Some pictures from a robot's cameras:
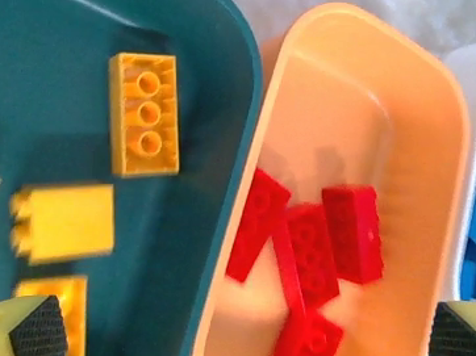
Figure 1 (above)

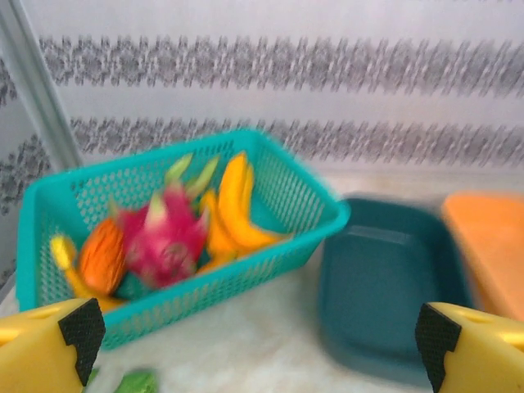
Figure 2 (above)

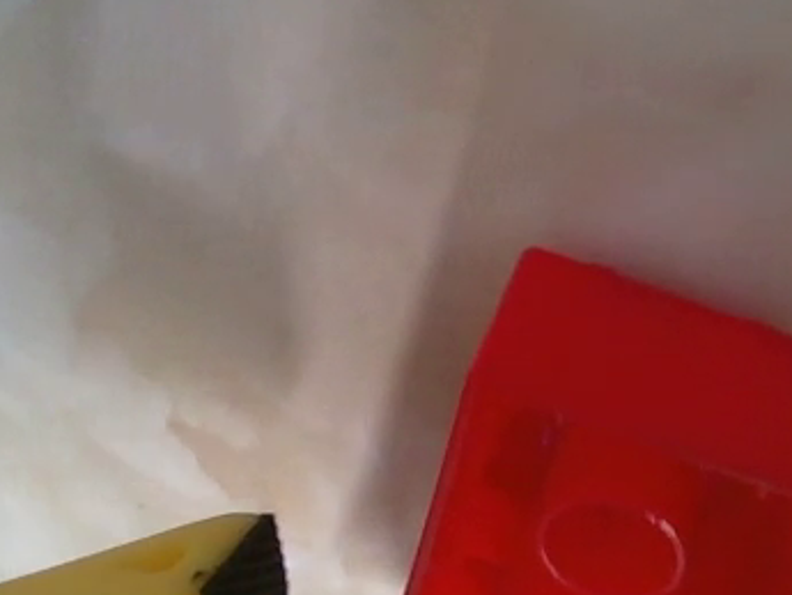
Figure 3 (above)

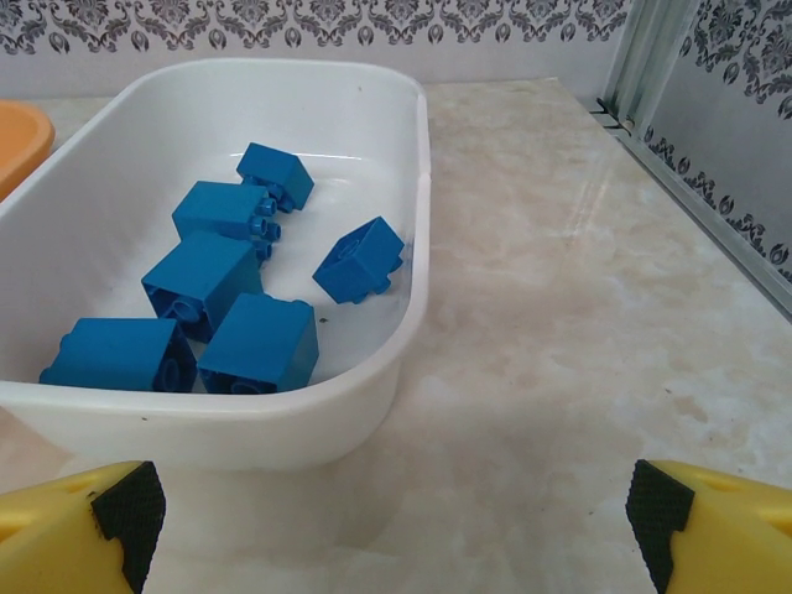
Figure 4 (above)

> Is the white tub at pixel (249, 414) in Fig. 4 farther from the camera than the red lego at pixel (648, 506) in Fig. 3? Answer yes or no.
Yes
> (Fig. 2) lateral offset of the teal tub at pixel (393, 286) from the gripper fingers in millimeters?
Right by 181 mm
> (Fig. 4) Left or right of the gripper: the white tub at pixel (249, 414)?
Left
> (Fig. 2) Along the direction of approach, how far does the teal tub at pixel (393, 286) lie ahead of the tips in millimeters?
267 mm
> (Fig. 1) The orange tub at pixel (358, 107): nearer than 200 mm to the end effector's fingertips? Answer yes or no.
No
